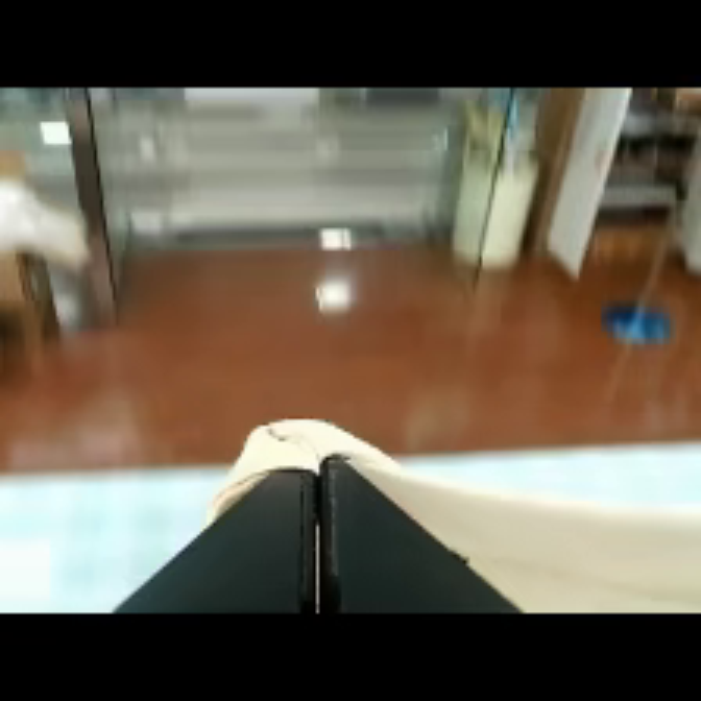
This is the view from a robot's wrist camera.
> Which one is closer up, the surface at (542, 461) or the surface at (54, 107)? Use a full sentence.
Comparing how far the surface at (542, 461) and the surface at (54, 107) are from the camera, the nearer is the surface at (542, 461).
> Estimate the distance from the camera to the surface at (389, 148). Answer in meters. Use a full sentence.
In camera coordinates, the surface at (389, 148) has a depth of 2.20 m.
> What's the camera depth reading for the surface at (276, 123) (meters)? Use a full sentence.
Seen from the camera, the surface at (276, 123) lies at a depth of 2.07 m.
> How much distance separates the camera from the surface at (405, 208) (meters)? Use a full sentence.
The scene depth at the surface at (405, 208) is 2.32 m.
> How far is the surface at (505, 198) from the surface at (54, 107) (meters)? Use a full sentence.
distance from the surface at (505, 198) to the surface at (54, 107) is roughly 1.23 m
